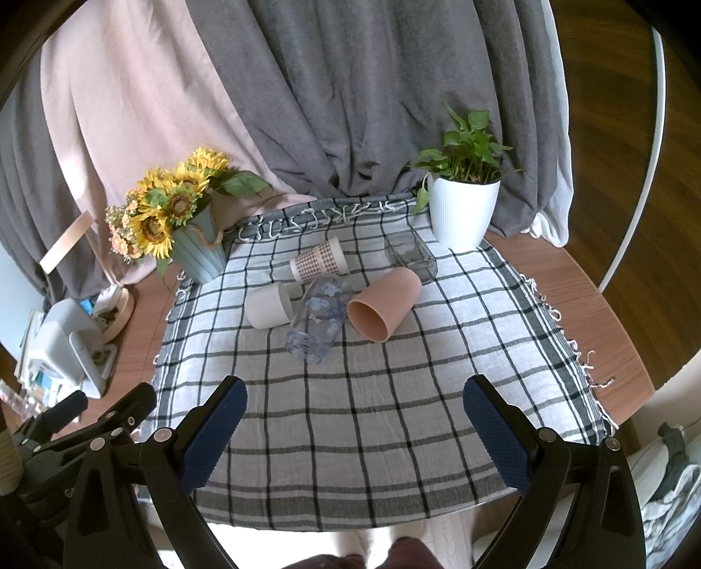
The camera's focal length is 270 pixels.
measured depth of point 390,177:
548 mm
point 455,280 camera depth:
455 mm
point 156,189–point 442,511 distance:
637 mm
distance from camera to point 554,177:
400 mm
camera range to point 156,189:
352 mm
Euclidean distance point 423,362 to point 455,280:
176 mm
